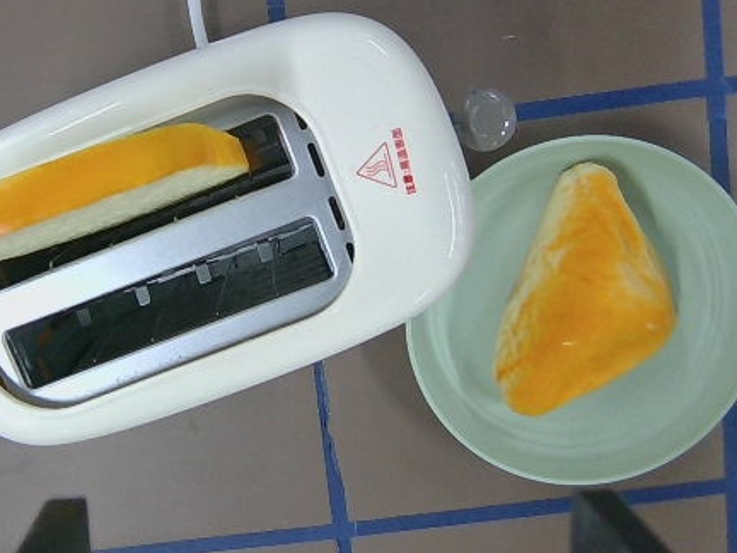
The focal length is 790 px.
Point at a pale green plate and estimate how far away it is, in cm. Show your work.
Pixel: (707, 429)
Edges: (521, 476), (670, 151)
Size in pixels = √((670 − 521)² + (476 − 151)²) = 358 px
Real size ≈ 20.0 cm
Distance from the camera = focal length × real size / size in pixels = 790 × 20.0 / 358 = 44.1 cm
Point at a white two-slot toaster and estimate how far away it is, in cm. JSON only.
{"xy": [400, 241], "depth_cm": 29.8}
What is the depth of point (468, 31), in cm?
44.2
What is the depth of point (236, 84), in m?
0.29
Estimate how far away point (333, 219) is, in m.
0.30
